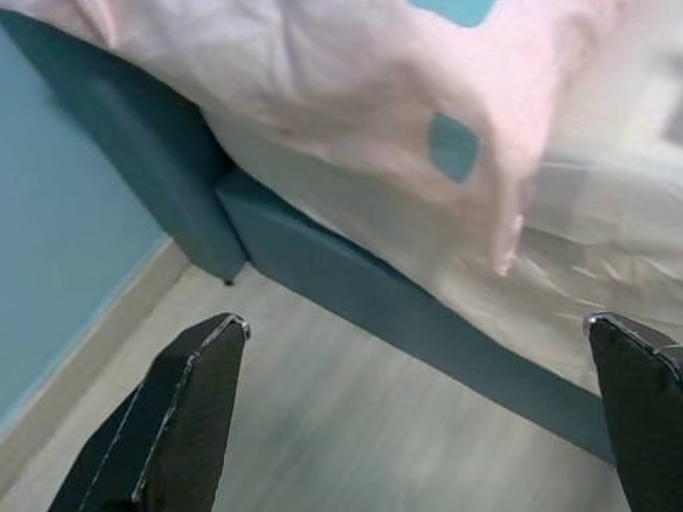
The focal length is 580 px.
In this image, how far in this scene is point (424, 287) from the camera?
1.647 ft

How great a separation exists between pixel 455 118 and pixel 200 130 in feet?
1.119

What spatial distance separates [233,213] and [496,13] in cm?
42.9

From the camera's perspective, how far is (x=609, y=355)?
0.098 metres

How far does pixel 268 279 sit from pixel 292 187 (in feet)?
0.958

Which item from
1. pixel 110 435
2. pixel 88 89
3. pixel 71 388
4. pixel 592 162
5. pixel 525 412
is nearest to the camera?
pixel 110 435

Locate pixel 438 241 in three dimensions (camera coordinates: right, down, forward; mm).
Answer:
(76, -11, 444)

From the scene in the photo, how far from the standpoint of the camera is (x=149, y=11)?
0.377 m

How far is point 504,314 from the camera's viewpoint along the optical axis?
45.3cm

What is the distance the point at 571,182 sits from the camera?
33.5 centimetres

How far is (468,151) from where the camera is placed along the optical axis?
318 millimetres

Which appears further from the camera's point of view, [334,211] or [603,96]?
[334,211]

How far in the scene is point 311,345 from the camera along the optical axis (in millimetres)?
750

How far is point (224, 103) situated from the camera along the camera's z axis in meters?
0.396

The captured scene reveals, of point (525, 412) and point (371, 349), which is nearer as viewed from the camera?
point (525, 412)

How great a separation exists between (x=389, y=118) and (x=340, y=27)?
0.189 feet

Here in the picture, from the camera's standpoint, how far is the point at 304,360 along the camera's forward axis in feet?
2.431

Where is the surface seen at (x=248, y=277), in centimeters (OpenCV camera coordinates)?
(-12.8, 3.1, 80.9)

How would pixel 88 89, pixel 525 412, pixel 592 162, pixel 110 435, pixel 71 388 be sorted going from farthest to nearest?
pixel 71 388
pixel 525 412
pixel 88 89
pixel 592 162
pixel 110 435

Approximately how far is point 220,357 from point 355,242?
1.494ft

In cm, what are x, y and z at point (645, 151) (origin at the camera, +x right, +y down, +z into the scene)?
(17.2, -6.0, 31.7)

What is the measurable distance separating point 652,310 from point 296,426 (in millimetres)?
462

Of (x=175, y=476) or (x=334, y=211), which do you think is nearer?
(x=175, y=476)
